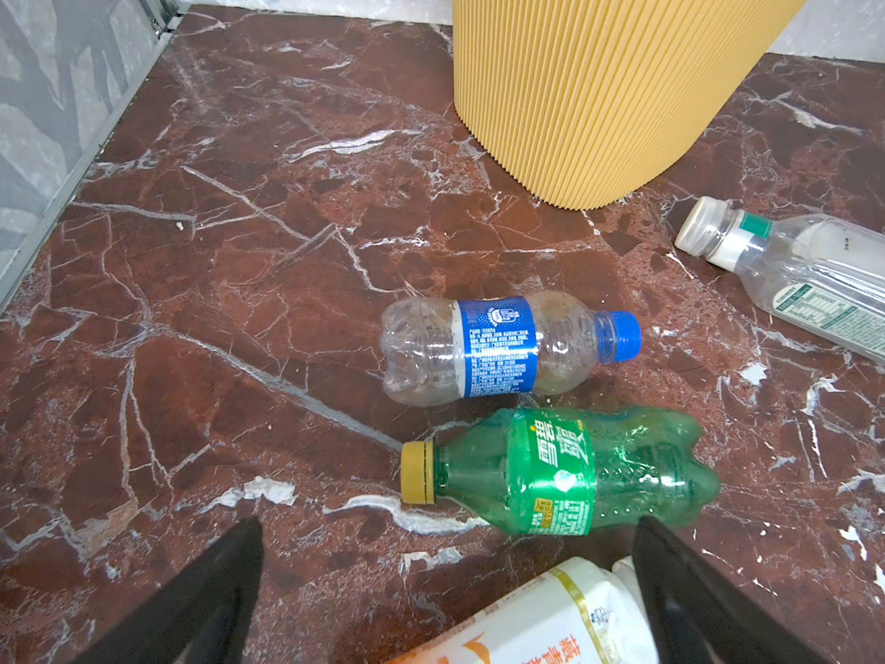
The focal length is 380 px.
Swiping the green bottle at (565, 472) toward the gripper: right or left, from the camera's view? left
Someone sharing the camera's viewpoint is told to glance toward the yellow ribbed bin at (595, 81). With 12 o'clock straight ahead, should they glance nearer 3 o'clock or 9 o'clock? 3 o'clock
